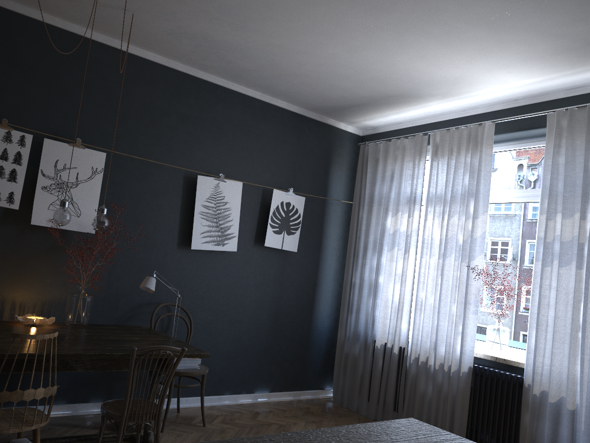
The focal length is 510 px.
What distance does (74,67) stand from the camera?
399cm

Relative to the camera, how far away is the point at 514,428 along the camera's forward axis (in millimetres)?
3832

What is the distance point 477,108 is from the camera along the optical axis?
4.65m

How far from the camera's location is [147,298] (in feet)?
14.3

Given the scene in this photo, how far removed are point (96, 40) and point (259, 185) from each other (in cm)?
185

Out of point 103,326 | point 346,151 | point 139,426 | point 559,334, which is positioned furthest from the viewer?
point 346,151

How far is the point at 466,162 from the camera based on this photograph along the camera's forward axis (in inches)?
175

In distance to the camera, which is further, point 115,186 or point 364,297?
point 364,297

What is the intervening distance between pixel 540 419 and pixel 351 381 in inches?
77.8

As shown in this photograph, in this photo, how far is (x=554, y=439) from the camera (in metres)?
3.55

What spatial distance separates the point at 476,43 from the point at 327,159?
2.33m

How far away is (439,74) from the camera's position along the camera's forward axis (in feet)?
13.3

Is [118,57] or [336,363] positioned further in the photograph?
[336,363]

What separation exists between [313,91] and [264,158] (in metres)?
0.81

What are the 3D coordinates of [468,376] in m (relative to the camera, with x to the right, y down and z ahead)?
(1.42, 1.20, 4.18)

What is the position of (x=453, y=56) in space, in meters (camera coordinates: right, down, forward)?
(1.15, -1.25, 3.71)

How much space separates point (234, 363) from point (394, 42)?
3.17 metres

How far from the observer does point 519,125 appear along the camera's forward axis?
170 inches

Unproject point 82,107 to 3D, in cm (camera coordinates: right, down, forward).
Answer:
(-167, -96, 403)

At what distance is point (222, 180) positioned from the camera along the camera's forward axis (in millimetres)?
4674

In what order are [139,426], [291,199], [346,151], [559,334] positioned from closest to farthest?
[139,426] < [559,334] < [291,199] < [346,151]

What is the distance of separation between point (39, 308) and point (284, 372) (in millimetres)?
2458

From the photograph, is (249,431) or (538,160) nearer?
(249,431)
